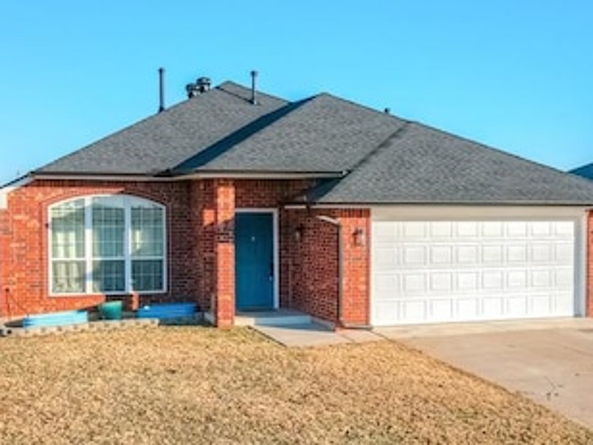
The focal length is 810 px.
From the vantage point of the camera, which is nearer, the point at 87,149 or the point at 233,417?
the point at 233,417

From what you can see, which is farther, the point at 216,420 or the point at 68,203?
the point at 68,203

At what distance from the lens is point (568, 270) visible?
17.5m

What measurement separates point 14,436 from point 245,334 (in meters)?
6.96

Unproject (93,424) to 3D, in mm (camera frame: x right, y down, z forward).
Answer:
(-2329, 2327, 9313)

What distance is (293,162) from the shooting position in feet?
56.4

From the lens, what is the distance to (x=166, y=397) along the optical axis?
34.5 ft

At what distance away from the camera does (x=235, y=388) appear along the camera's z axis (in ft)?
36.3

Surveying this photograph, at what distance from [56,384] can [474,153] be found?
37.2ft

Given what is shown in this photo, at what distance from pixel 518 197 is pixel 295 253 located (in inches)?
195

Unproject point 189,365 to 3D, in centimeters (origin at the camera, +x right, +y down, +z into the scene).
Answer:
(-166, 223, 1265)

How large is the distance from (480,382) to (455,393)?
3.11 feet

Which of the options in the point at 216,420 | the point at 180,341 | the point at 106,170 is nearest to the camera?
the point at 216,420

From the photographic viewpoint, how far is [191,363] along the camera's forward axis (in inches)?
504

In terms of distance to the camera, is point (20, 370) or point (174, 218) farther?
point (174, 218)

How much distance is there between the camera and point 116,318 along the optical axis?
55.5 ft

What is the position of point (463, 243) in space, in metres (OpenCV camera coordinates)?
(3.47, 0.45, 16.76)

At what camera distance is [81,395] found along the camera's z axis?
10668 millimetres

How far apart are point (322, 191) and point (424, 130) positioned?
15.3ft

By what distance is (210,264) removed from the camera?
16646 millimetres

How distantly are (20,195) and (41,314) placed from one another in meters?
2.49

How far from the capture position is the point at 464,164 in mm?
18080

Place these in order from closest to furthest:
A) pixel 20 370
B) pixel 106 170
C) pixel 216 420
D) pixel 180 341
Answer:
pixel 216 420 < pixel 20 370 < pixel 180 341 < pixel 106 170
